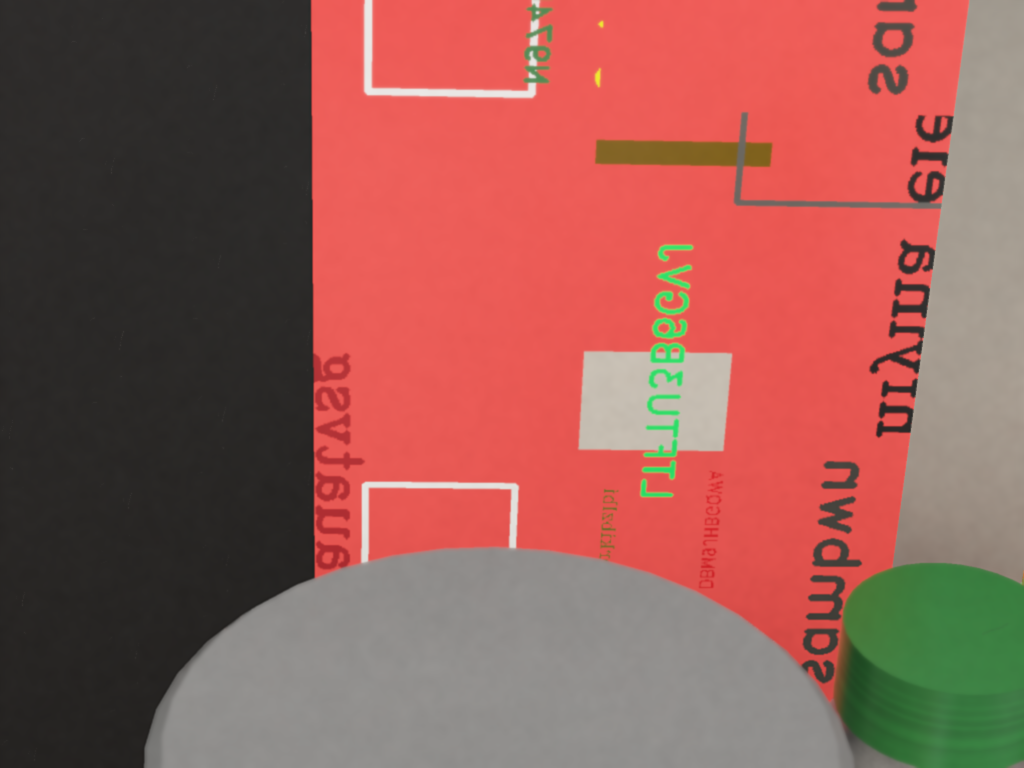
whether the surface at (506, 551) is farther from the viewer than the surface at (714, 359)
no
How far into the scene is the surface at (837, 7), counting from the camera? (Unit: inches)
15.0 inches
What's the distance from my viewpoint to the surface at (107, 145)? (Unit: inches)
36.6 inches
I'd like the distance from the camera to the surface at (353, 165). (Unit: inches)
15.5 inches
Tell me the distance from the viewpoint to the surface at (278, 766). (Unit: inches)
11.2 inches
